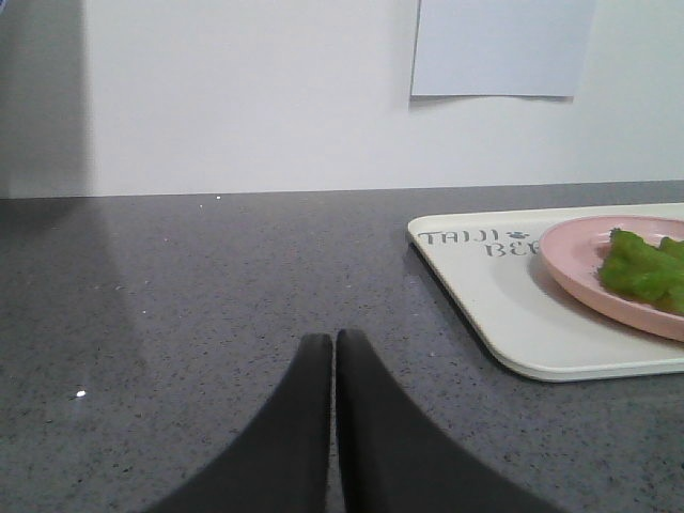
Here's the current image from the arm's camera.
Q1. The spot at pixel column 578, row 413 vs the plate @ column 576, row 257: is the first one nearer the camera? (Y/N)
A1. Y.

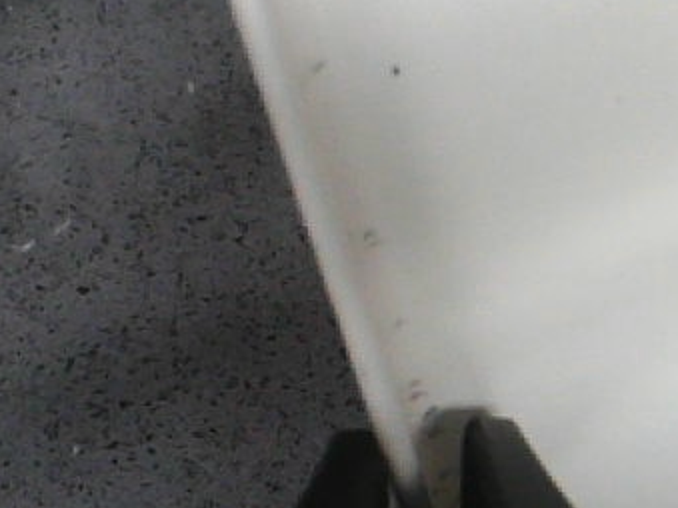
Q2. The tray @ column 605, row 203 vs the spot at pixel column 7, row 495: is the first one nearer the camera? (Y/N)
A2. Y.

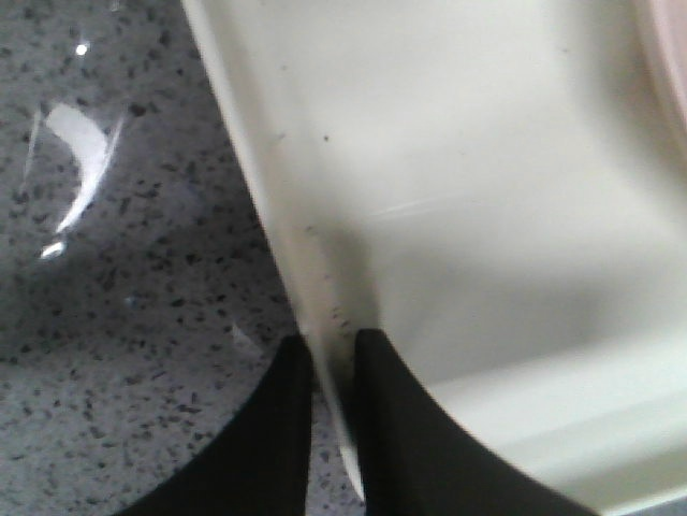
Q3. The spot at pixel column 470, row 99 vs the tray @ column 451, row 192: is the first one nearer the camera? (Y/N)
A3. N.

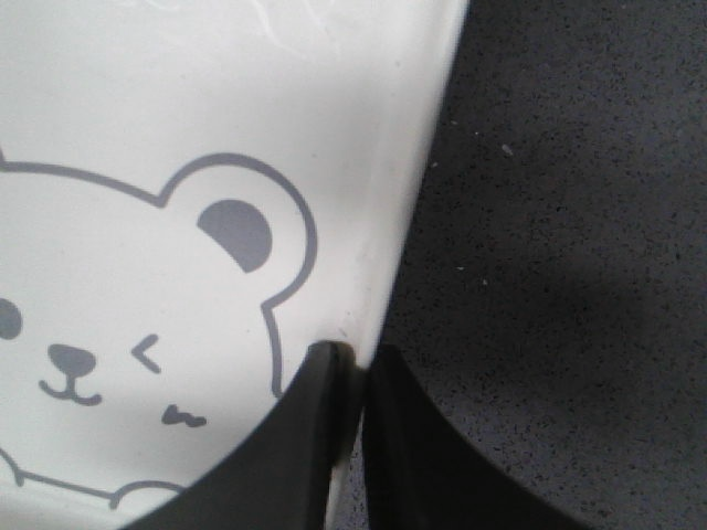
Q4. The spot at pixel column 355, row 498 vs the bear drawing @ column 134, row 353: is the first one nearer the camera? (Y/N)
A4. N.

